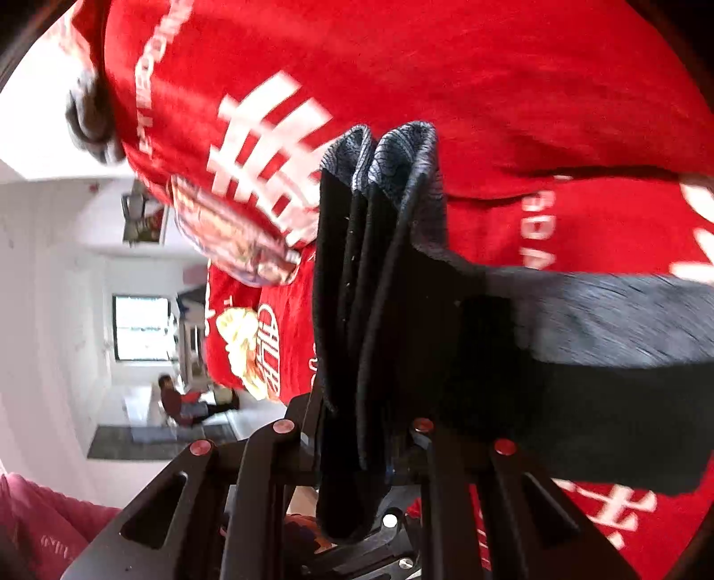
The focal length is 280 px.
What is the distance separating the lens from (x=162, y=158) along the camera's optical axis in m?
0.417

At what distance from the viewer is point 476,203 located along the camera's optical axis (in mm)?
320

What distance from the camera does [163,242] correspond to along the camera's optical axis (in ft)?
6.690

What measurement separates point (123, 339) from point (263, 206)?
4.497 m

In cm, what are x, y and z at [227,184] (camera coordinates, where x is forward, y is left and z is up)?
(47.9, 25.2, 24.5)

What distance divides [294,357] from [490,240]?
19.26 inches

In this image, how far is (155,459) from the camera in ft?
8.799

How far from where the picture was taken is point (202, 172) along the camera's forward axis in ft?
1.473

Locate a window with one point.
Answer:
(138, 326)

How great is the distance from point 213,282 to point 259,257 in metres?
0.379

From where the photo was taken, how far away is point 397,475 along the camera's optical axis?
0.205 ft

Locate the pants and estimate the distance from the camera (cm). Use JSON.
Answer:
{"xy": [370, 277], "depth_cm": 8.3}

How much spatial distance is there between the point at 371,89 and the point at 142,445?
181.09 inches

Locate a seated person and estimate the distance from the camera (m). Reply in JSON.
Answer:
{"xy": [178, 401], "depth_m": 3.064}

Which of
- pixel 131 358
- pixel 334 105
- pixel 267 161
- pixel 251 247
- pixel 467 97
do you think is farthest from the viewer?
pixel 131 358

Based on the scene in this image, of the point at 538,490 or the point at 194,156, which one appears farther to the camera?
the point at 194,156

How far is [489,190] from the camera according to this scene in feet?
0.910

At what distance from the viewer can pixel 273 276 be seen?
676 mm

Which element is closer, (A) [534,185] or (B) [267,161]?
(A) [534,185]

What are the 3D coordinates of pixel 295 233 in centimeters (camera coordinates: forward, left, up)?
(55.5, 11.6, 15.1)
